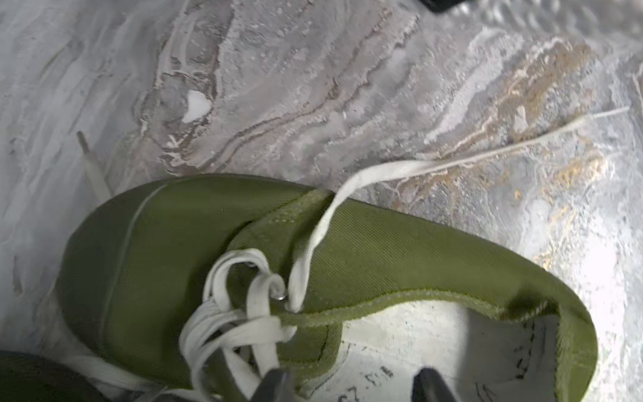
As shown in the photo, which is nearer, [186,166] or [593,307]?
[593,307]

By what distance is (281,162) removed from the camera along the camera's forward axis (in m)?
0.250

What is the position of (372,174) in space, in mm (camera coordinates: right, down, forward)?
(31, -15, 236)

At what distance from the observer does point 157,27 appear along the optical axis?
278 millimetres

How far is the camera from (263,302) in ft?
0.572

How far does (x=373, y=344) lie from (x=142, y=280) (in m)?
0.117

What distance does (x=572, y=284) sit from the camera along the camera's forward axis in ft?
0.701

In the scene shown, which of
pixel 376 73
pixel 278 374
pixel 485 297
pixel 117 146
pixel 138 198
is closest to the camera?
pixel 278 374

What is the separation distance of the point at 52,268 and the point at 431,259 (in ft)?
0.743

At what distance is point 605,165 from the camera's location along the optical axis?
21.7 centimetres

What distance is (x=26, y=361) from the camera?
0.762ft

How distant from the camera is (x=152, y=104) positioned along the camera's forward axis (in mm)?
269

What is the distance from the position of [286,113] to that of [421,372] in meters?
0.188

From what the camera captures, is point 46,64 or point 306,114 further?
point 46,64

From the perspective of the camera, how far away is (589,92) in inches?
8.79

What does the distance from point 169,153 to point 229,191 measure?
0.278 ft

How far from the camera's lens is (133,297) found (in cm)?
19.8

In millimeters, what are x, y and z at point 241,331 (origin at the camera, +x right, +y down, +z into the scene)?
(-30, 46, 163)

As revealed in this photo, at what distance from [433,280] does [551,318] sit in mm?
53

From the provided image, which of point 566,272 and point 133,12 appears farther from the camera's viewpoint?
point 133,12

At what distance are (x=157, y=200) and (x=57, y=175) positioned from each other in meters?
0.112

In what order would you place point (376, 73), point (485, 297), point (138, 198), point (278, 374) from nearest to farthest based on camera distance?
point (278, 374) → point (485, 297) → point (138, 198) → point (376, 73)

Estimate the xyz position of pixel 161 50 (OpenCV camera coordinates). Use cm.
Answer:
(-10.6, -9.5, 27.5)
